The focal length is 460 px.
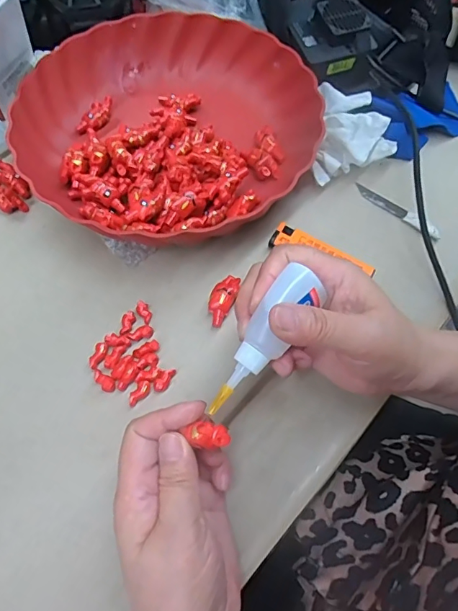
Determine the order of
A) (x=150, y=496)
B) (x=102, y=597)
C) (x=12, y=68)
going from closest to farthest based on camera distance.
(x=150, y=496) < (x=102, y=597) < (x=12, y=68)

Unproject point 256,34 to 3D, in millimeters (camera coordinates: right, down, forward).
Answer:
(24, -245, 411)

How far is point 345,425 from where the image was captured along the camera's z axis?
305mm

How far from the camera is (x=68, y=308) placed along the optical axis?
1.123 feet

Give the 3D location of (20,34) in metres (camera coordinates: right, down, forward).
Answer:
(-0.186, -0.241, 0.407)

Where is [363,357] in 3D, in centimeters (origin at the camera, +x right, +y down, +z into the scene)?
(7.0, 2.7, 24.2)

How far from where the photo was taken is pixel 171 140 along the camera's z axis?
0.388 m

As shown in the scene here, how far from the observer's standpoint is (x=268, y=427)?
30.3 centimetres

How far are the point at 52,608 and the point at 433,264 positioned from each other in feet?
1.103

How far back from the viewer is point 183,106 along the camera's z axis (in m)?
0.418

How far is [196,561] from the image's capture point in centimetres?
21.3

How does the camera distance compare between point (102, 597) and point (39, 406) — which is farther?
point (39, 406)

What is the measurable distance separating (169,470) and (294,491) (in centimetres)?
9.3

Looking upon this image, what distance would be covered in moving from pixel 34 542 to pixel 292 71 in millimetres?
401

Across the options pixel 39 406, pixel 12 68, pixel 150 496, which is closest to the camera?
pixel 150 496

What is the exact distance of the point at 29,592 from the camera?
0.261 m

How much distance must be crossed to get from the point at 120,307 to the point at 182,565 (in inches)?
7.27

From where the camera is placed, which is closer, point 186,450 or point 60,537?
point 186,450

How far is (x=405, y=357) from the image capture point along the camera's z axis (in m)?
0.249

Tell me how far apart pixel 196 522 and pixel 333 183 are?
0.290m

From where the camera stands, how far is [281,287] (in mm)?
245

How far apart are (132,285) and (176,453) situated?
0.150 m
